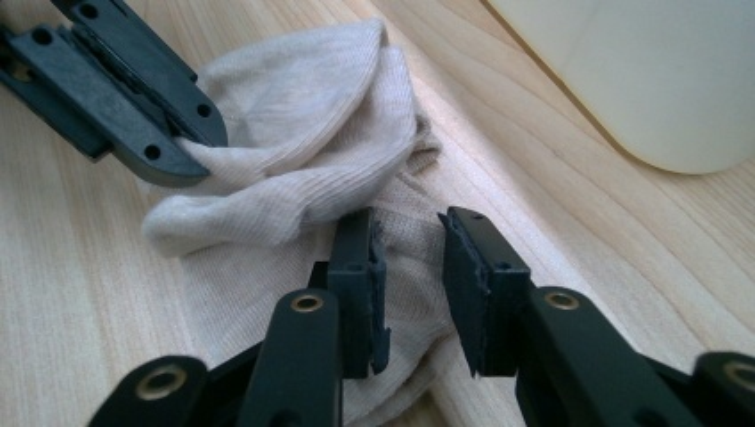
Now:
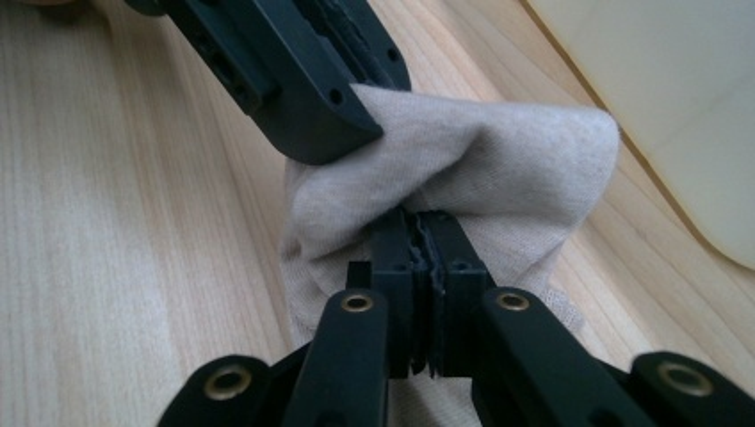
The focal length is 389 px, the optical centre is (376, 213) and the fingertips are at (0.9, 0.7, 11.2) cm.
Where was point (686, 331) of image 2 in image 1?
[604, 241]
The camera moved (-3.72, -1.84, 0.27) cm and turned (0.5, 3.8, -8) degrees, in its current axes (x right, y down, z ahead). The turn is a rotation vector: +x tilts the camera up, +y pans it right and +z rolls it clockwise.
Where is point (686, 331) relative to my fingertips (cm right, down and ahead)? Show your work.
In image 1: (604, 241)
Lens distortion: small
Without the rotation = (604, 241) rotated by (-0.5, -3.8, 8) degrees = (565, 272)
Parallax in x = 565 - 686 = -121 px
Pixels from centre = 565 - 376 = 189 px
Depth = (focal length * move right - pixels from centre * move ahead) / parallax = (389 * (-3.72) - 189 * 0.27) / (-121) = (-1447.08 - 51.03) / (-121) = -1498.11 / (-121) = 12.4 cm
Right of the camera = (x - centre x) * depth / focal length = (686 - 376) * 12.4 / 389 = 9.9 cm
Down from the camera = (y - centre y) * depth / focal length = (331 - 213) * 12.4 / 389 = 3.8 cm
Offset = (right, down, depth) - fingertips = (9.9, 3.8, 12.4) - (0.9, 0.7, 11.2) = (9.0, 3.1, 1.2) cm
Is that point where the fingertips would close? no
